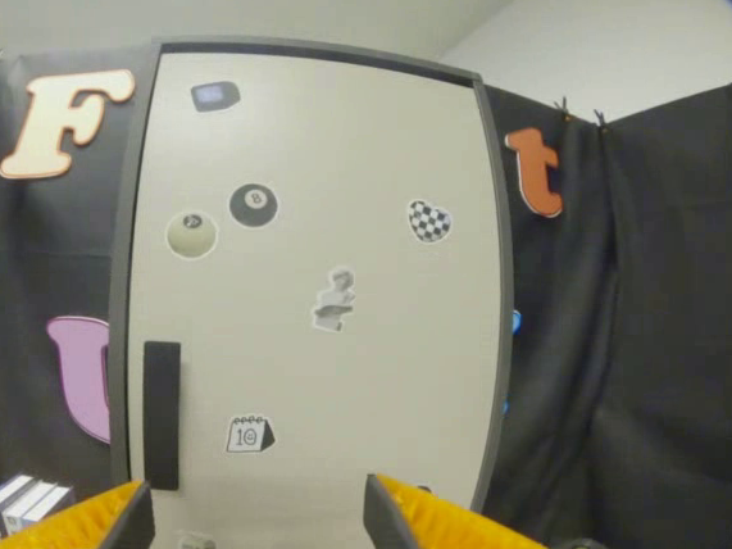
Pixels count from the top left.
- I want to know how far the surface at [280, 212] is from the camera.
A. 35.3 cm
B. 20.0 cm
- A
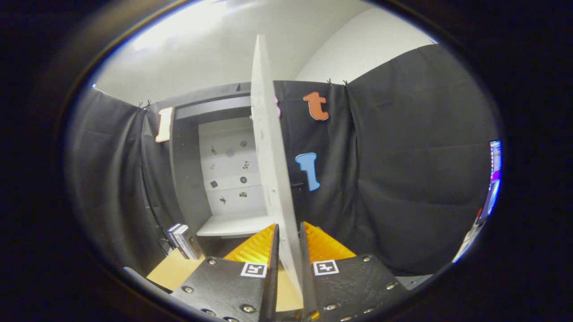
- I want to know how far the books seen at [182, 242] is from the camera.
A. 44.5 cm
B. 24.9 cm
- B
